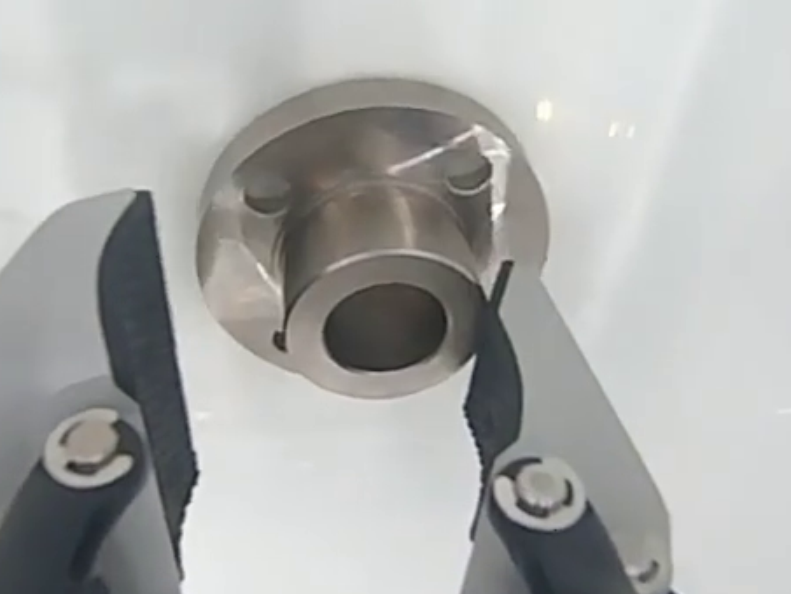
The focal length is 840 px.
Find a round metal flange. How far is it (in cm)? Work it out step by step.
Location: (357, 221)
Edges: (241, 133), (478, 313)
Apparent span = √((478 − 241)² + (313 − 133)²) = 298 px
Real span ≈ 4.3 cm
Depth = focal length × real span ÷ apparent span = 840 × 4.3 ÷ 298 = 12.1 cm
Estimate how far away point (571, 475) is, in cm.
9.2
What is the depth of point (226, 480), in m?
0.18
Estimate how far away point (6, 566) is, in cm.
7.8
